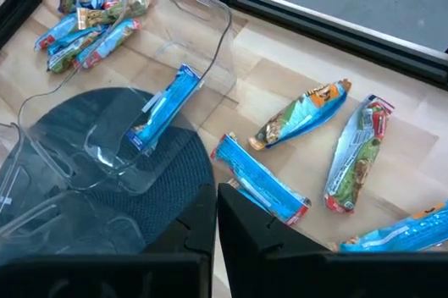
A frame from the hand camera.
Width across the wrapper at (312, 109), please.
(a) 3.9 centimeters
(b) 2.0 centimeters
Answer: (a)
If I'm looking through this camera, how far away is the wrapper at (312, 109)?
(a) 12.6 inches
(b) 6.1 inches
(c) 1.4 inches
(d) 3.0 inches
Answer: (a)
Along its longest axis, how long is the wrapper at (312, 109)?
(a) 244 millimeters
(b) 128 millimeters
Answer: (b)
